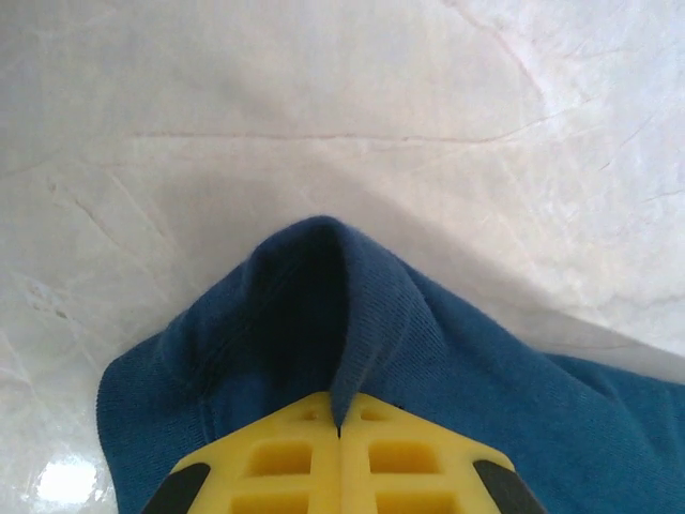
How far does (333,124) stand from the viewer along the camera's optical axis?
0.113m

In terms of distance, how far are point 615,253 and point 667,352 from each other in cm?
4.6

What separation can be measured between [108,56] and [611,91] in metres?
0.149

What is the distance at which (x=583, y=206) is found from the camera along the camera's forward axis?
137 mm

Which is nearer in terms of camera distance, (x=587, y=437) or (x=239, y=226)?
(x=239, y=226)

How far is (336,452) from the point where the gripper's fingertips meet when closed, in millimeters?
27

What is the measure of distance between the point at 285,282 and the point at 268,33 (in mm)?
64

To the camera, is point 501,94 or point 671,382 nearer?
point 501,94

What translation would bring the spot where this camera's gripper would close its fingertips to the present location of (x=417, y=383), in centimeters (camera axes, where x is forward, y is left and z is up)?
(2.2, -2.1, 0.1)

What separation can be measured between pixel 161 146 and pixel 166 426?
6.9cm

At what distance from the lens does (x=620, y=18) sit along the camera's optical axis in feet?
0.440

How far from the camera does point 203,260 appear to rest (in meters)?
0.108

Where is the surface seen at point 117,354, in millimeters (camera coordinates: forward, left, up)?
(105, 55, -24)

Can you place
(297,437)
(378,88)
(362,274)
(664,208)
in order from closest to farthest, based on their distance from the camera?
(297,437) < (362,274) < (378,88) < (664,208)

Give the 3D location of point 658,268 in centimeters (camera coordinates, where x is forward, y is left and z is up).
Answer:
(14.8, -11.5, -0.4)

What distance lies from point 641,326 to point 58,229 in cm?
18.5

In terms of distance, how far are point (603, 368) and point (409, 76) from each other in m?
0.117

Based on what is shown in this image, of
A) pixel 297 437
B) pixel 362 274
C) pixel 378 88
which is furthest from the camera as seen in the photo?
pixel 378 88

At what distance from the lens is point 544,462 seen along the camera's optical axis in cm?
13.4

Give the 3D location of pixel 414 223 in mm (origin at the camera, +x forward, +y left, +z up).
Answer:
(122, -23, 10)

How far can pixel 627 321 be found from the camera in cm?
14.7

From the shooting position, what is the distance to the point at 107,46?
0.098m

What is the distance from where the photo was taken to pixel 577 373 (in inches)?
5.47

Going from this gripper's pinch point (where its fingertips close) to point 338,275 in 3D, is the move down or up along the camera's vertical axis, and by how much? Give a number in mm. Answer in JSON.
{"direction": "up", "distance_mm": 31}

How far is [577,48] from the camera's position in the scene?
0.429 feet

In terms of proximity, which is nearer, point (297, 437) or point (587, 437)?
point (297, 437)

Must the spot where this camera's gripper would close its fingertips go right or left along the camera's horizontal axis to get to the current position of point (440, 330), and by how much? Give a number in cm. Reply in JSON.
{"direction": "right", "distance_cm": 2.8}
